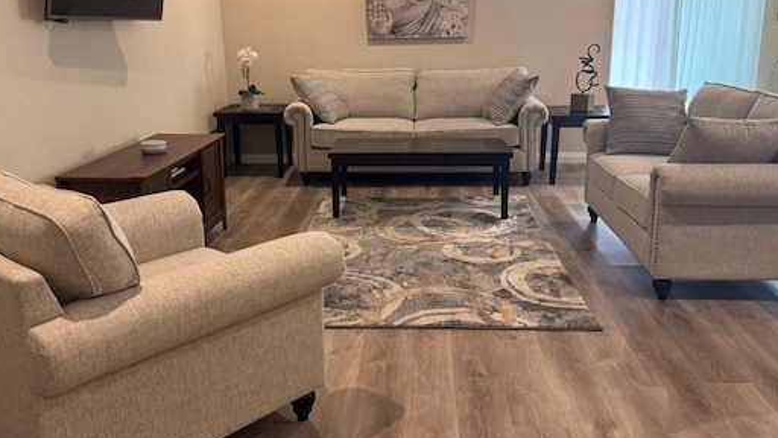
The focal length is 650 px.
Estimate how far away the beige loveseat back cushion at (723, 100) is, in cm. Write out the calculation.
Endpoints: (691, 99), (755, 102)
Actual size ≈ 35.4 cm
Apparent size = √((755 - 691)² + (102 - 99)²) = 64 px
Depth = focal length · actual size / apparent size = 650 · 35.4 / 64 = 359.5 cm
